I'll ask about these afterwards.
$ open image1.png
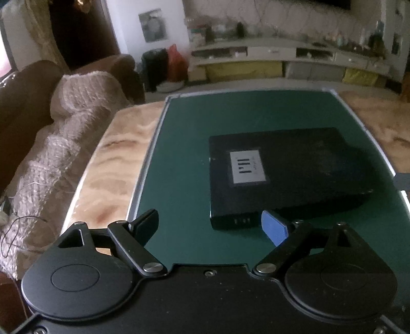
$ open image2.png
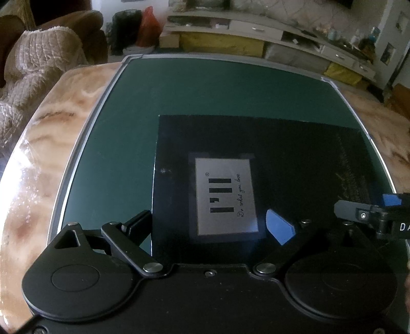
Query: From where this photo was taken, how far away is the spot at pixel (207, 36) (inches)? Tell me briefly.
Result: Around 50.4 inches.
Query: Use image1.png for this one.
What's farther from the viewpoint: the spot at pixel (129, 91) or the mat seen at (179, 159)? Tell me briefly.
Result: the spot at pixel (129, 91)
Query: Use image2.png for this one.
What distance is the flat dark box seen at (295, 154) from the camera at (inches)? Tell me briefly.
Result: About 6.3 inches from the camera.
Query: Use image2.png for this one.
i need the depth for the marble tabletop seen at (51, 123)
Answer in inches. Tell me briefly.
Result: Somewhere near 10.1 inches.
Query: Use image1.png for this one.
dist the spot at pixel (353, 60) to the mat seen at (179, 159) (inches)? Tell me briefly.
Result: Close to 79.5 inches.
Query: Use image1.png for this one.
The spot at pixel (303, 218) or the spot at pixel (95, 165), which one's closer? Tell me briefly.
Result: the spot at pixel (303, 218)
